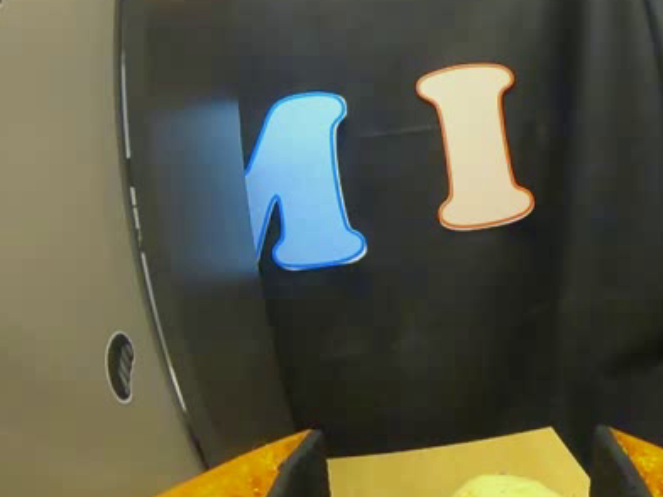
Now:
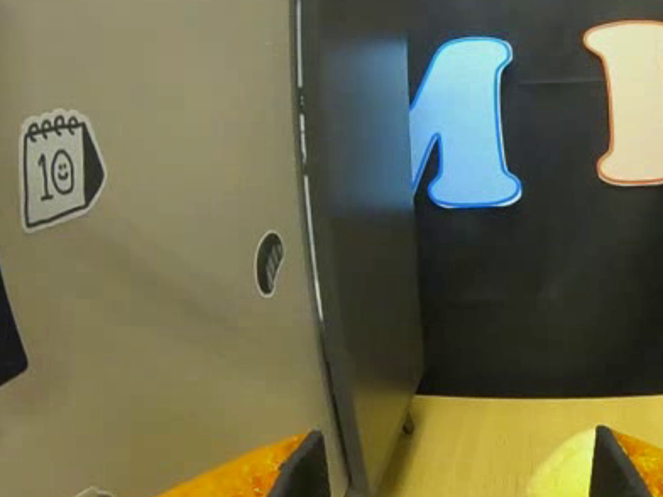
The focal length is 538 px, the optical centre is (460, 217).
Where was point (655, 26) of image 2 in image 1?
[487, 68]
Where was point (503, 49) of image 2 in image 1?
[337, 104]
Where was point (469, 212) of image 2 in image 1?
[316, 272]
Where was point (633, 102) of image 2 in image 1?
[469, 146]
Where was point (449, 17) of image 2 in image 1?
[280, 73]
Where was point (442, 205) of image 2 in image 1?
[288, 268]
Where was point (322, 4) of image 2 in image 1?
[148, 66]
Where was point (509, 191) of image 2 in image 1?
[354, 248]
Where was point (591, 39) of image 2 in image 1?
[424, 86]
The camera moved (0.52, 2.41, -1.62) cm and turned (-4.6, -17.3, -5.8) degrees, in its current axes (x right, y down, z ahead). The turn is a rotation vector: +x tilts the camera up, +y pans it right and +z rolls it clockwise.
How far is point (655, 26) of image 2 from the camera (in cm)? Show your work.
Match in image 1: (487, 68)
Lens distortion: too large to triangulate
Depth by eye ≈ 77.5 cm
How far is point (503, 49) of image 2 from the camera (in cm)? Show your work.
Match in image 1: (337, 104)
Lens distortion: too large to triangulate
Depth by eye ≈ 79.1 cm
